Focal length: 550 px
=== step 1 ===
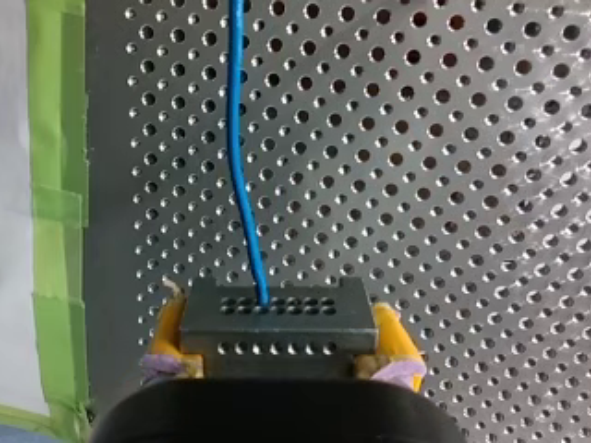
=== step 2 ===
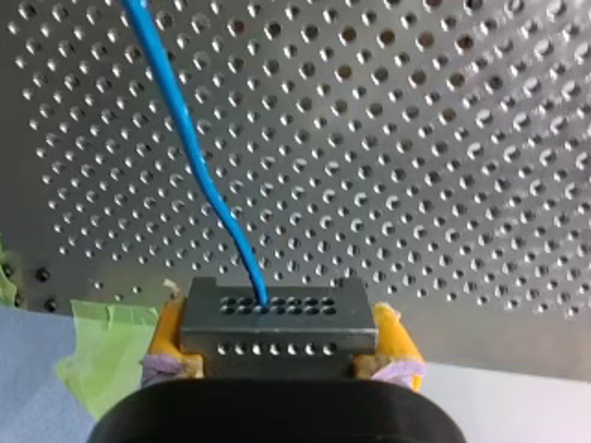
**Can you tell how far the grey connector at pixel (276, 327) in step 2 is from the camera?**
Around 4.7 inches.

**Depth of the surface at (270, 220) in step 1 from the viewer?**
Around 14.6 inches.

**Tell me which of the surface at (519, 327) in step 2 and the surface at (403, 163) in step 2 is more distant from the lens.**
The surface at (519, 327) in step 2.

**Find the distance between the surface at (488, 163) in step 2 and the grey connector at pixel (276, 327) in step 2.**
Around 9.6 inches.

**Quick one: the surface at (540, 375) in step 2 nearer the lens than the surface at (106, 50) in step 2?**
No.

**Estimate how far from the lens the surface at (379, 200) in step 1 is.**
Around 14.0 inches.

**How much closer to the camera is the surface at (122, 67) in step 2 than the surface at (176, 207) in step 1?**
2.2 inches.

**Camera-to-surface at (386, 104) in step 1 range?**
Around 13.2 inches.

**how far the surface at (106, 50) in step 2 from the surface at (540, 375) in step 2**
Around 14.4 inches.

